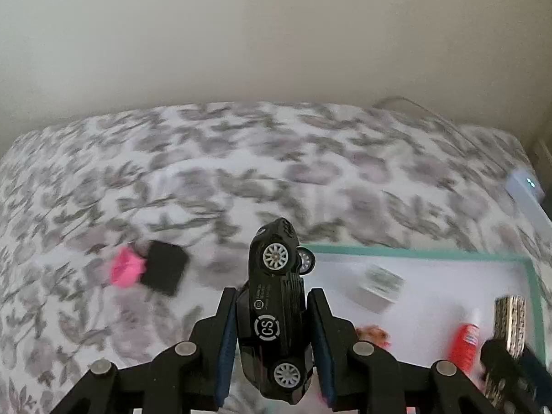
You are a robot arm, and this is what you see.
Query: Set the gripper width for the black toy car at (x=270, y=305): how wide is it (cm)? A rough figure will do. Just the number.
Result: 3
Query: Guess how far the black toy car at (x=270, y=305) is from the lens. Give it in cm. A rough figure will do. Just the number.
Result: 10
